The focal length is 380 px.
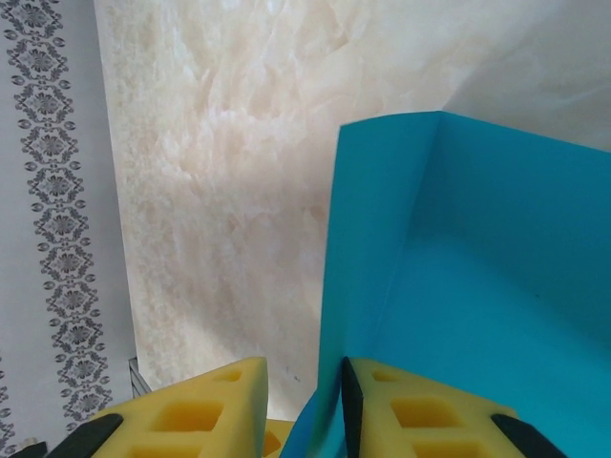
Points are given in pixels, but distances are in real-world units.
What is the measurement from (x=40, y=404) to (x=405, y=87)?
0.698 metres

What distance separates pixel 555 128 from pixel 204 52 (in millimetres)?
234

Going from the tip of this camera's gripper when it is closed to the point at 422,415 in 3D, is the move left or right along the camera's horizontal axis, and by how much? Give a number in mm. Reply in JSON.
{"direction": "right", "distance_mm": 22}

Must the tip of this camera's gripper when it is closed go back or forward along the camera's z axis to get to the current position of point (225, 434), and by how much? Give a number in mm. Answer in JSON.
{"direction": "back", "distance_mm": 35}

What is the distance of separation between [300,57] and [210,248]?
0.555 feet

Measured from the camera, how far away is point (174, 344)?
1.360ft

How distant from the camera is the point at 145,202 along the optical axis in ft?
1.415

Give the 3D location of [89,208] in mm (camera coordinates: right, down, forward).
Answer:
(-342, -39, 588)

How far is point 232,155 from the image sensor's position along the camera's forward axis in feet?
0.814

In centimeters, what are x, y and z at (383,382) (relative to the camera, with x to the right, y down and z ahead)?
(1.6, 3.0, 7.5)

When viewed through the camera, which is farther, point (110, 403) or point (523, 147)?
point (110, 403)

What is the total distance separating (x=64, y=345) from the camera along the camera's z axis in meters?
0.584

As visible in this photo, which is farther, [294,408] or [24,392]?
[24,392]

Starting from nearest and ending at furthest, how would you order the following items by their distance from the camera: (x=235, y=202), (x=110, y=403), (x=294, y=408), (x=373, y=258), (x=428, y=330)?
(x=373, y=258) < (x=428, y=330) < (x=294, y=408) < (x=235, y=202) < (x=110, y=403)

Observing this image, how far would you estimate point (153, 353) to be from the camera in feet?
1.652

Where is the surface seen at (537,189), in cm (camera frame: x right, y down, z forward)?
(6.3, -1.2, 10.2)

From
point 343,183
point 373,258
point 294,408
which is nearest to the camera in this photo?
point 343,183

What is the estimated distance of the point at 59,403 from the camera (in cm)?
58.8

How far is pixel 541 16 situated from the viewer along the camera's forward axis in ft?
0.326

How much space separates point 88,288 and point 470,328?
0.625 m

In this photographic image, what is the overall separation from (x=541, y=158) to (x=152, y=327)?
0.487 metres

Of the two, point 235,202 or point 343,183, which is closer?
point 343,183

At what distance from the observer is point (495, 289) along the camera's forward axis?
114mm

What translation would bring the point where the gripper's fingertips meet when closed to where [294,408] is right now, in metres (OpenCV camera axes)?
(-0.007, 0.072, 0.135)

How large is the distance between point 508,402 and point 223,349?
233 millimetres

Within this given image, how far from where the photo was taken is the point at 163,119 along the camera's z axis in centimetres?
34.7

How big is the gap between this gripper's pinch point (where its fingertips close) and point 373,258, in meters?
0.035
